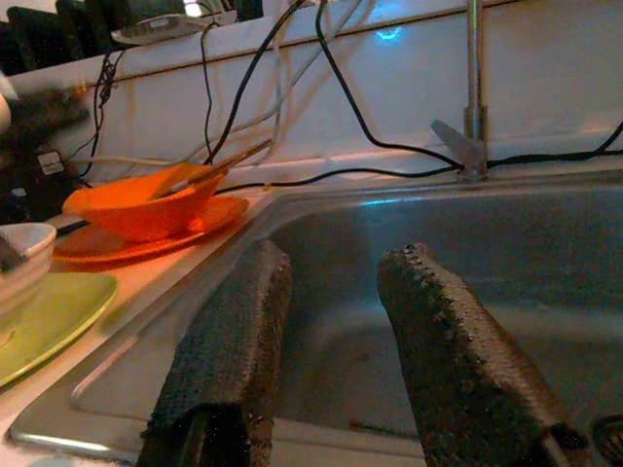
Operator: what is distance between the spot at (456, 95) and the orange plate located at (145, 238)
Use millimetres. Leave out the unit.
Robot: 418
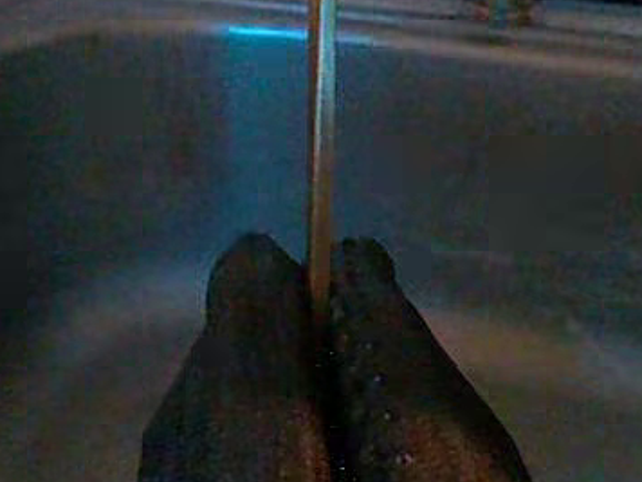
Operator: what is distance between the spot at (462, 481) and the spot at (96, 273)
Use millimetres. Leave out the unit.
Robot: 348
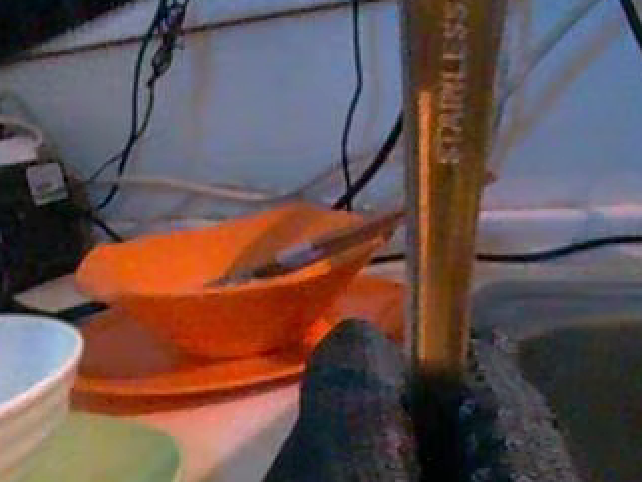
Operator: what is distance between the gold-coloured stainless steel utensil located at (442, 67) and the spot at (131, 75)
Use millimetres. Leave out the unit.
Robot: 698
